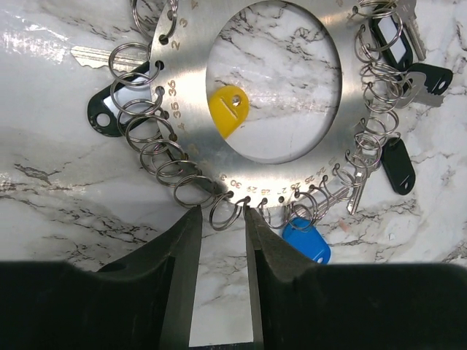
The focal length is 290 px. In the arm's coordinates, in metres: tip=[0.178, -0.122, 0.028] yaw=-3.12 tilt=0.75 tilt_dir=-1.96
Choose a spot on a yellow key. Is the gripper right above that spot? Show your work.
Yellow key: at (229, 103)
Spot straight below the gripper: (213, 205)
Gap right in the image ~ 0.008 m
Gap up in the image ~ 0.057 m
Image right, in the arm's axes = (cos(yaw), sin(yaw)) = (cos(-3.12), sin(-3.12)) = (-1.000, -0.022)
Image up, in the arm's axes = (-sin(yaw), cos(yaw)) = (0.022, -1.000)
Move = gap right * image right + gap up * image up = 0.008 * (-1.000, -0.022) + 0.057 * (0.022, -1.000) = (-0.007, -0.057) m
Goal = tip + move = (0.178, -0.122) + (-0.007, -0.057) = (0.171, -0.179) m
Distance to move = sqrt((-0.007)**2 + (-0.057)**2) = 0.057 m
Lined up (within 0.02 m)? 0.057 >= 0.02, so no
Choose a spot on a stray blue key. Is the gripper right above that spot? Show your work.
Stray blue key: at (307, 240)
Spot straight below the gripper: (213, 205)
Gap right in the image ~ 0.062 m
Gap up in the image ~ -0.030 m
Image right, in the arm's axes = (cos(yaw), sin(yaw)) = (cos(-3.12), sin(-3.12)) = (-1.000, -0.022)
Image up, in the arm's axes = (-sin(yaw), cos(yaw)) = (0.022, -1.000)
Move = gap right * image right + gap up * image up = 0.062 * (-1.000, -0.022) + (-0.030) * (0.022, -1.000) = (-0.063, 0.029) m
Goal = tip + move = (0.178, -0.122) + (-0.063, 0.029) = (0.115, -0.093) m
Distance to move = sqrt((-0.063)**2 + 0.029**2) = 0.069 m
Lined up (within 0.02 m)? 0.069 >= 0.02, so no
